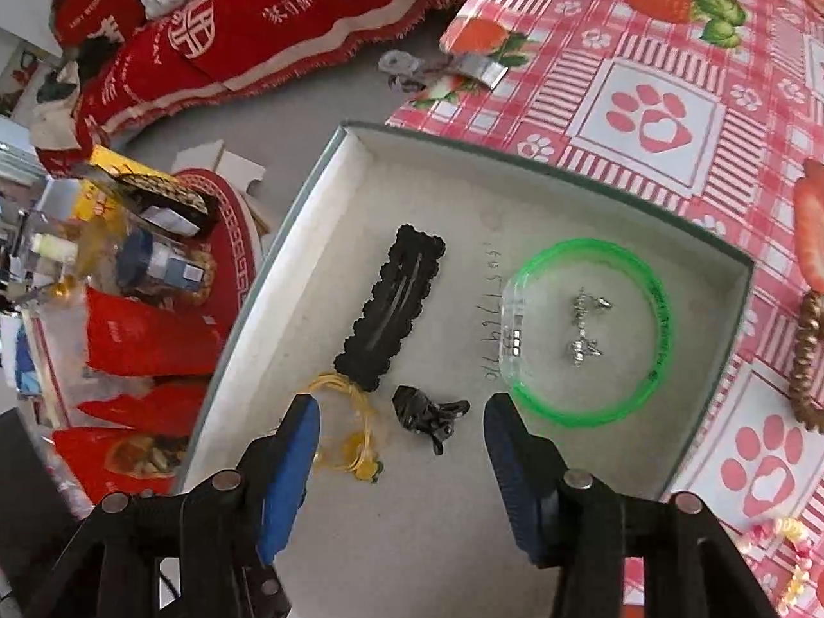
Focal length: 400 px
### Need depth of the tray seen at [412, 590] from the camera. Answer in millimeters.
160 millimeters

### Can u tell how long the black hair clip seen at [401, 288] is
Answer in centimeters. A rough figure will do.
8 centimeters

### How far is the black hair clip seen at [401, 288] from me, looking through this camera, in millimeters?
189 millimeters

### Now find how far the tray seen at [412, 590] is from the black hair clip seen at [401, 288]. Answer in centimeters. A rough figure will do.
15 centimeters

